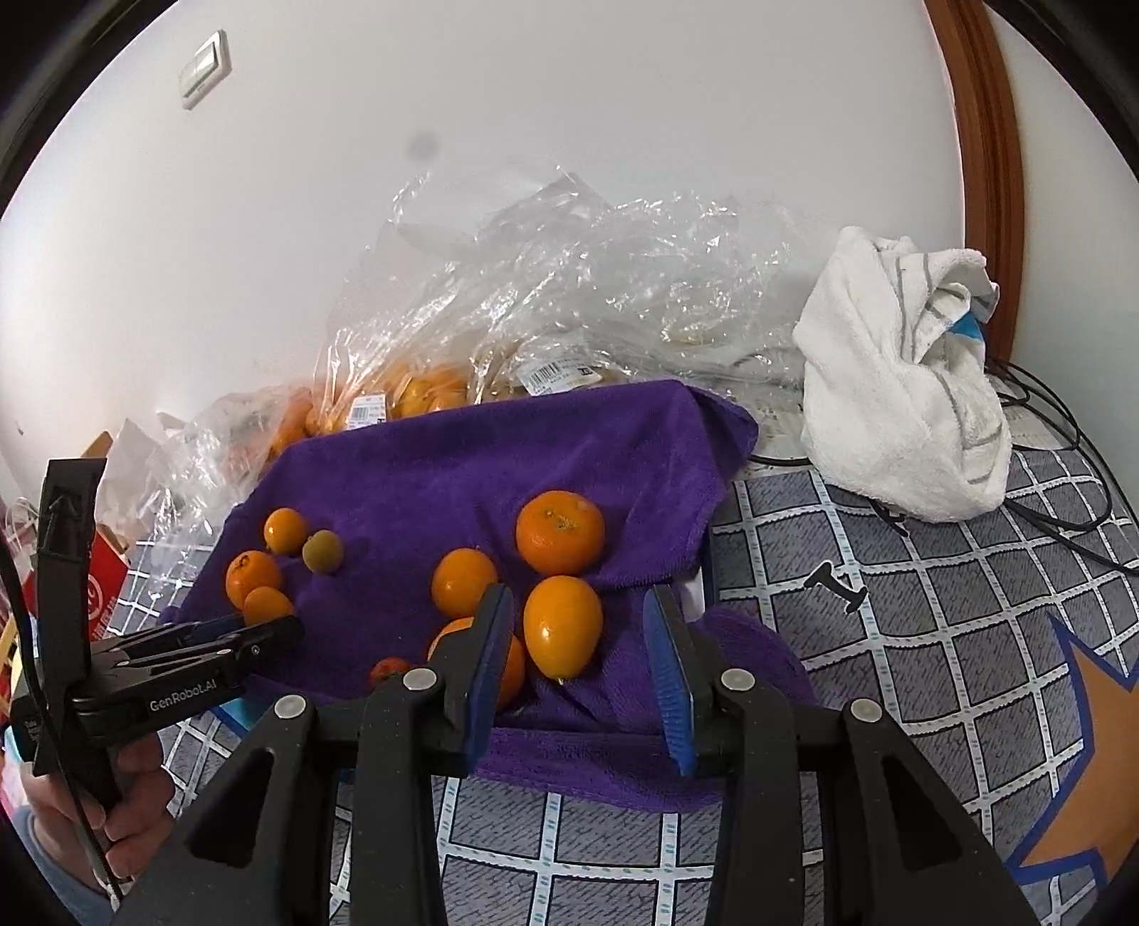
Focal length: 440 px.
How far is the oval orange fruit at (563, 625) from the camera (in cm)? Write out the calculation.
True span ≈ 4.2 cm
Edge pixels: (563, 575), (563, 682)
Apparent span = 682 − 575 = 107 px
Distance = focal length × true span ÷ apparent span = 440 × 4.2 ÷ 107 = 17.3 cm
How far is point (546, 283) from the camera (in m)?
0.33
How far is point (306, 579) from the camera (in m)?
0.24
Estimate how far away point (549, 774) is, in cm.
12.5
